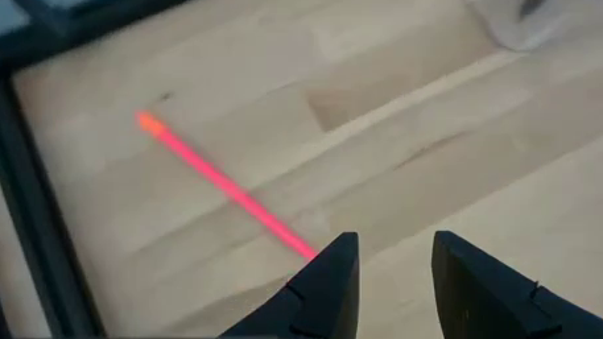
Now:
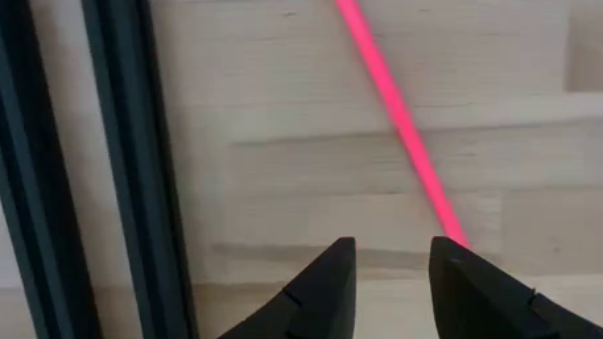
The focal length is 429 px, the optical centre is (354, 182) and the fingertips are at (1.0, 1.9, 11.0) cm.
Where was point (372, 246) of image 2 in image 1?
[249, 285]
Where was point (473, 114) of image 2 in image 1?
[275, 169]
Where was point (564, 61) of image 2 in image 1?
[314, 118]
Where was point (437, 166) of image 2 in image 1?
[269, 210]
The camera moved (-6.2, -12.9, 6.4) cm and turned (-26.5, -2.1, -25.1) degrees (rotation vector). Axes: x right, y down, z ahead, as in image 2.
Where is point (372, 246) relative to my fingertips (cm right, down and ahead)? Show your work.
Same point in image 1: (249, 285)
Lens distortion: small
With the camera's turn undone = (249, 285) rotated by (26.5, 2.1, 25.1) degrees = (273, 37)
Shift in y = 37 − 246 = -209 px
Pixels from centre = 37 − 182 = -145 px
Depth = (focal length × move down − pixels from centre × move ahead) / shift = (429 × (-12.9) − (-145) × 6.4) / (-209) = (-5534.1 − (-928)) / (-209) = -4606.1 / (-209) = 22.0 cm
Right of the camera = (x − centre x) × depth / focal length = (372 − 354) × 22.0 / 429 = 0.9 cm
Down from the camera = (y − centre y) × depth / focal length = (246 − 182) × 22.0 / 429 = 3.3 cm
Offset = (right, down, depth) − fingertips = (0.9, 3.3, 22.0) − (1.0, 1.9, 11.0) = (-0.1, 1.4, 11.0) cm
Would closing now pinch that exact spot? no
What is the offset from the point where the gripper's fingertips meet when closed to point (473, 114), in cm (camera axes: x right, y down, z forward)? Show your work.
Same point in image 1: (275, 169)
Lens distortion: small
With the camera's turn undone = (275, 169) rotated by (26.5, 2.1, 25.1) degrees = (343, -77)
Shift in y = -77 − 114 = -191 px
Pixels from centre = -77 − 182 = -259 px
Depth = (focal length × move down − pixels from centre × move ahead) / shift = (429 × (-12.9) − (-259) × 6.4) / (-191) = (-5534.1 − (-1657.6)) / (-191) = -3876.5 / (-191) = 20.3 cm
Right of the camera = (x − centre x) × depth / focal length = (473 − 354) × 20.3 / 429 = 5.6 cm
Down from the camera = (y − centre y) × depth / focal length = (114 − 182) × 20.3 / 429 = -3.2 cm
Offset = (right, down, depth) − fingertips = (5.6, -3.2, 20.3) − (1.0, 1.9, 11.0) = (4.6, -5.1, 9.3) cm
Would closing now pinch that exact spot? no
